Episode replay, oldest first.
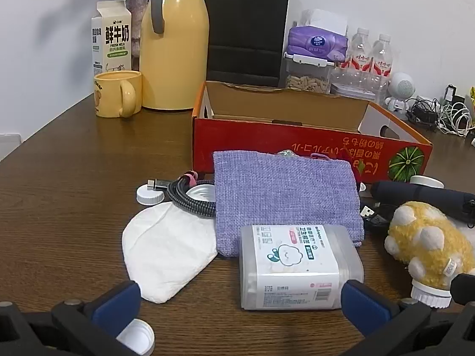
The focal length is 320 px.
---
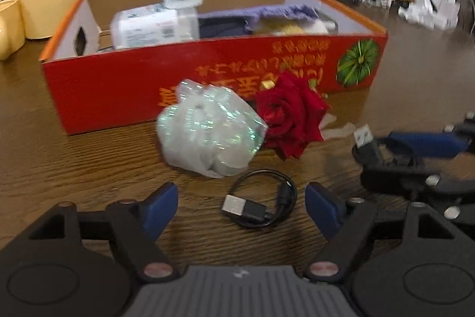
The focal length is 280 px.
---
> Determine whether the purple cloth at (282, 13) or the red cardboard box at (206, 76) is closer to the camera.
Closer: the red cardboard box
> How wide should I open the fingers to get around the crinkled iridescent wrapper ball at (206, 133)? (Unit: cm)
It's about 6.8 centimeters across.
